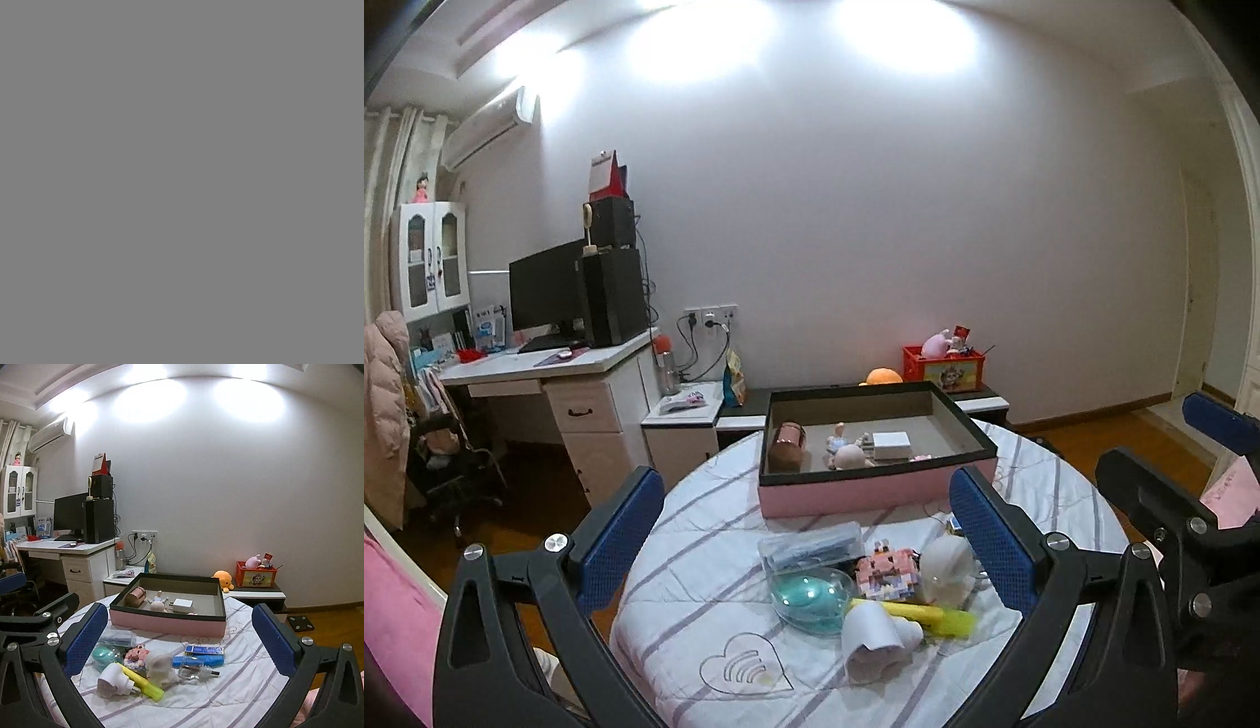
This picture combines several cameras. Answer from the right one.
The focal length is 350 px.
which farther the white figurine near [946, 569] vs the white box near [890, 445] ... The white box
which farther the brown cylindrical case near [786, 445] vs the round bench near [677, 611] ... The brown cylindrical case
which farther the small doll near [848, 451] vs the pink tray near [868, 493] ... The small doll
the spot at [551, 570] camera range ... 5.0 cm
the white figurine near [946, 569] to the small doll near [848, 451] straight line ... 21.5 cm
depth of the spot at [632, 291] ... 127.2 cm
